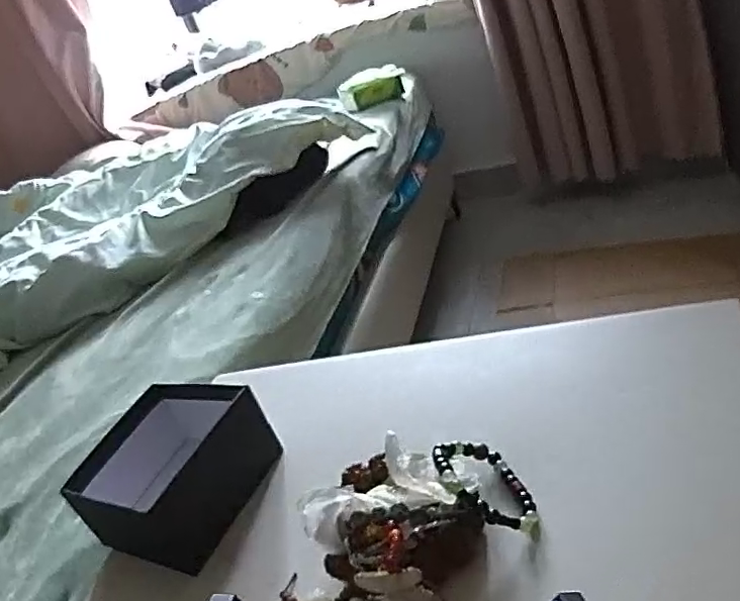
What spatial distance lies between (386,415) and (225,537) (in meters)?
0.135

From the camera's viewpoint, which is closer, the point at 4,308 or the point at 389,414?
the point at 389,414

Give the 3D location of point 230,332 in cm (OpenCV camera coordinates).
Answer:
(-14.6, 3.1, 64.9)

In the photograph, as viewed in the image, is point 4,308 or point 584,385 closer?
point 584,385

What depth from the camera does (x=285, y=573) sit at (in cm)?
32.3

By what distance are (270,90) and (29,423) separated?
1496 millimetres

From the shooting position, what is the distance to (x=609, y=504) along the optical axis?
286 mm

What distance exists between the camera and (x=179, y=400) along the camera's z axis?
0.446 meters

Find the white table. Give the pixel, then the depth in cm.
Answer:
[666, 482], 28.3 cm

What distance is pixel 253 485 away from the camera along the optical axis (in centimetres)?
39.5

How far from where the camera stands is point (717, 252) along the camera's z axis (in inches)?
49.41

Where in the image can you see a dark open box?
(173,477)

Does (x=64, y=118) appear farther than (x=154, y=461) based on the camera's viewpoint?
Yes

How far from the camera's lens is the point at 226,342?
632mm

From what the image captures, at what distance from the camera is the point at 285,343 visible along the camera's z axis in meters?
0.699

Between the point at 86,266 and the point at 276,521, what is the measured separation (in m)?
0.641

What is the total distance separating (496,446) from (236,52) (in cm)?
213.0

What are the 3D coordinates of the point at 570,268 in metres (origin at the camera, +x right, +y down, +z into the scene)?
(0.457, -0.087, 1.392)

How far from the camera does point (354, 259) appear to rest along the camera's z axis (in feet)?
3.130
